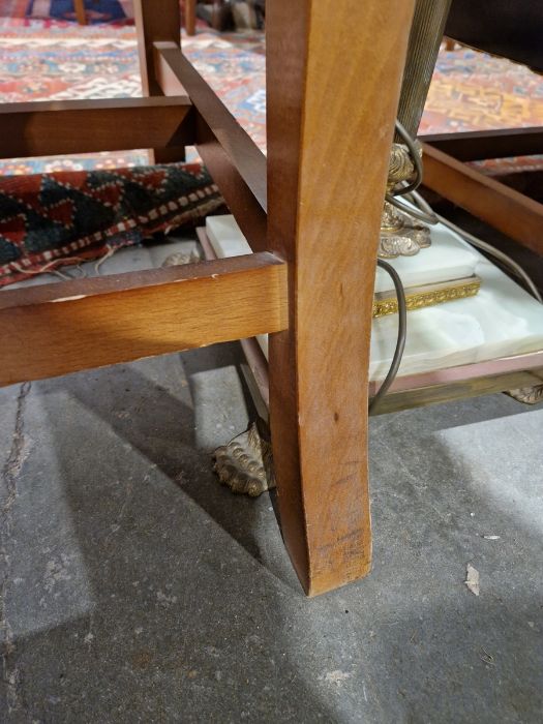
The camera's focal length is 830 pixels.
**The surface at (433, 268) vs the surface at (489, 587), which is nearer the lens?
A: the surface at (489, 587)
B: the surface at (433, 268)**
A

**Find the distance between the surface at (463, 572) and the camera.
A: 121 centimeters
B: 73 centimeters**
B

**Find the distance between the horizontal wooden rail at (220, 144) and the camera.
A: 288 centimeters
B: 72 centimeters
C: 144 centimeters
D: 578 centimeters**
B

**What's the straight distance from the horizontal wooden rail at (220, 144) over to the surface at (420, 553)?
A: 40 centimeters
B: 24 centimeters**
A

**distance camera the surface at (420, 553)
A: 75 centimeters
B: 41 centimeters**
A

